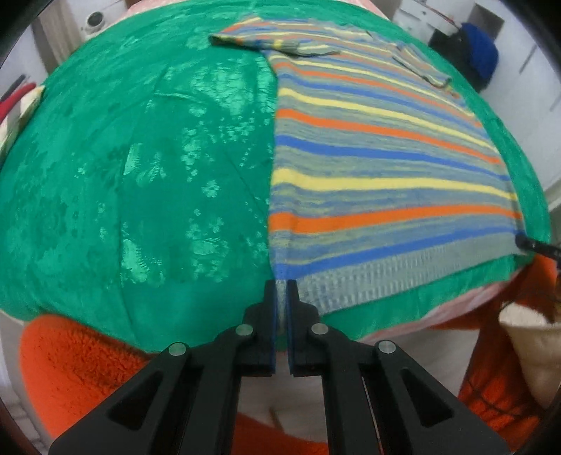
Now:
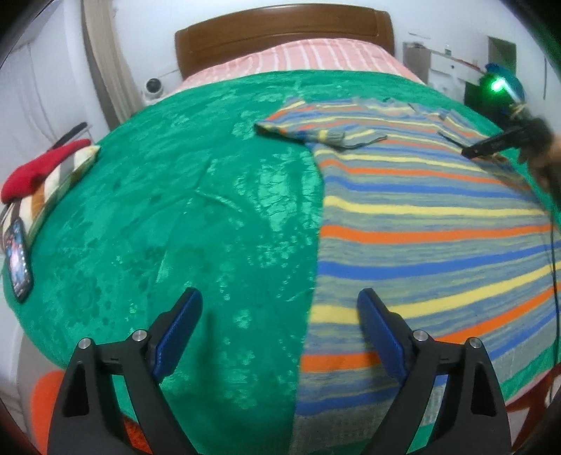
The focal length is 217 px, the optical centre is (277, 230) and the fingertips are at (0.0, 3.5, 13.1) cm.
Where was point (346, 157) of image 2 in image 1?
[299, 62]
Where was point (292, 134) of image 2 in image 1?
[248, 43]
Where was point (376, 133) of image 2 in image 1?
[330, 48]
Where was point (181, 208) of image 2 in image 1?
[141, 109]
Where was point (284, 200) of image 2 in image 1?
[241, 91]
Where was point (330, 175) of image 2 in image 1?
[283, 74]
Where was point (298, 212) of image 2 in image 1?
[255, 100]
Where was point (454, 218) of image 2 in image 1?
[399, 121]
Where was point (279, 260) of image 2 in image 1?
[239, 137]
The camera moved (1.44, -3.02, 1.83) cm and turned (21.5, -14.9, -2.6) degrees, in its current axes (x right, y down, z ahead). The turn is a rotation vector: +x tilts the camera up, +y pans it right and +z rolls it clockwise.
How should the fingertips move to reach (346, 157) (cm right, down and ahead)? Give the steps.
In image 1: (299, 62)
Lens distortion: too large to triangulate
Estimated depth ~ 22.7 cm
Right of the camera ~ 7.8 cm
Down from the camera ~ -8.2 cm
From the fingertips = (right, down, depth) - fingertips = (7.8, -8.2, 22.7) - (0.0, 3.5, 13.1) = (7.8, -11.7, 9.6) cm
Would the fingertips close on that exact spot? no
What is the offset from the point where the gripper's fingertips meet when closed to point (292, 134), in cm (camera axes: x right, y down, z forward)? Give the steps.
In image 1: (248, 43)
Lens distortion: too large to triangulate
Estimated depth ~ 25.7 cm
Right of the camera ~ 1.9 cm
Down from the camera ~ -12.2 cm
From the fingertips = (right, down, depth) - fingertips = (1.9, -12.2, 25.7) - (0.0, 3.5, 13.1) = (1.9, -15.7, 12.6) cm
Would the fingertips close on that exact spot? no
